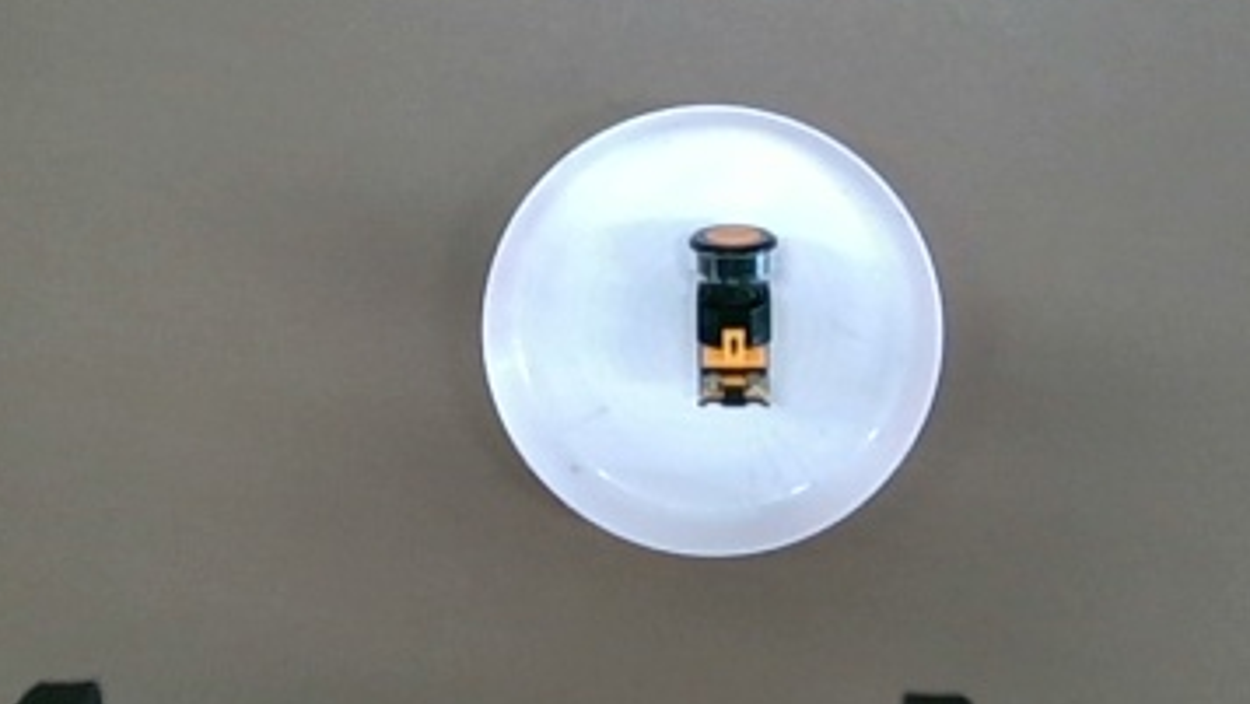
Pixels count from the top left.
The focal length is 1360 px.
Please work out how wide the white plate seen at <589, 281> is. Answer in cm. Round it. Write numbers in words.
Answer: Eighteen centimetres.
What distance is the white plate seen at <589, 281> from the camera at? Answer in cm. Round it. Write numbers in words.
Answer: Fifty-six centimetres.
